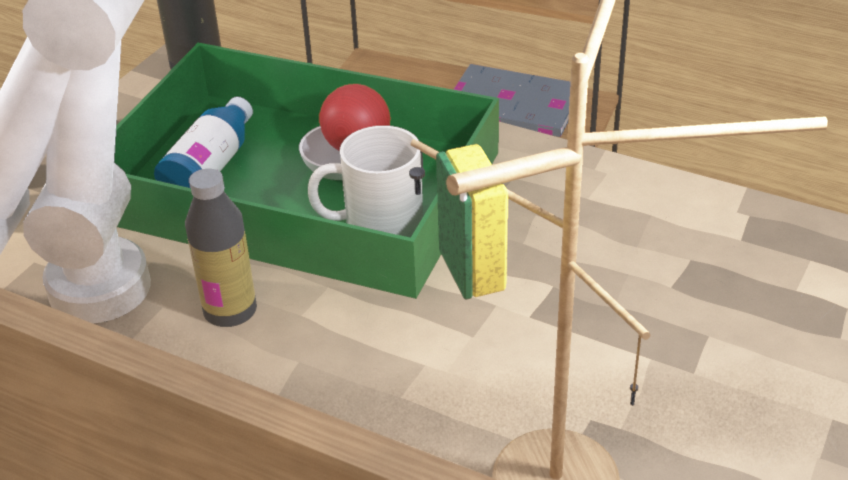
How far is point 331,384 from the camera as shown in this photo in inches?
44.75

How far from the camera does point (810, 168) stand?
2844mm

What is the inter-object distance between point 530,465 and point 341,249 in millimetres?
307

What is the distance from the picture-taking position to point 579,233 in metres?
1.291

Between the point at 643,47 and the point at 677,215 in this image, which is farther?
the point at 643,47

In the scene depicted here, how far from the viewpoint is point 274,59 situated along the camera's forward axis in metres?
1.434

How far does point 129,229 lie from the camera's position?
51.90 inches

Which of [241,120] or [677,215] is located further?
[241,120]

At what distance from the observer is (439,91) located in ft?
4.511

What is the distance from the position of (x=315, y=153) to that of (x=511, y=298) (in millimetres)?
314

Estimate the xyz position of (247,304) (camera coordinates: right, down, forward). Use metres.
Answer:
(-0.172, 0.063, 1.195)

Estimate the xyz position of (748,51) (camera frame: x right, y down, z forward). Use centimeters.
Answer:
(85.9, -49.9, 323.9)

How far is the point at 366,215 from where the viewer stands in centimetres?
124.2

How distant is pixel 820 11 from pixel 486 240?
286.5 centimetres

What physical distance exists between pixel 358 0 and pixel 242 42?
37.7cm

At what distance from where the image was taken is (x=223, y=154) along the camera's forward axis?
135.9cm
